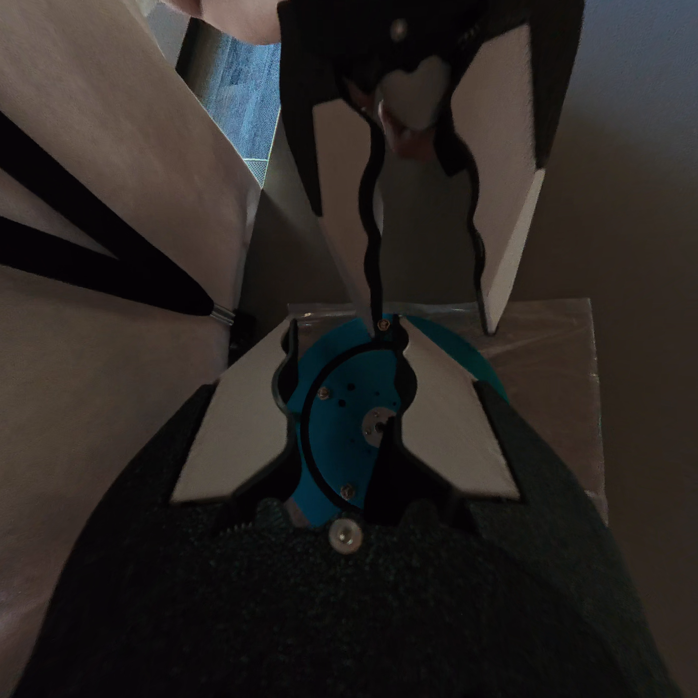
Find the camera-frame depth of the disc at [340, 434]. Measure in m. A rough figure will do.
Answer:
0.15 metres
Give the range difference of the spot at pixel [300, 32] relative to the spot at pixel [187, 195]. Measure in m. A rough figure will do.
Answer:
-0.07 metres
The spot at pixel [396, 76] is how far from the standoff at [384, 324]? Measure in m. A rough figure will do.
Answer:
0.10 metres
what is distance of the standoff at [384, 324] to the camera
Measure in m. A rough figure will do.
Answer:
0.15 metres
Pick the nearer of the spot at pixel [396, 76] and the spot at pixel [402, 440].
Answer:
the spot at pixel [402, 440]
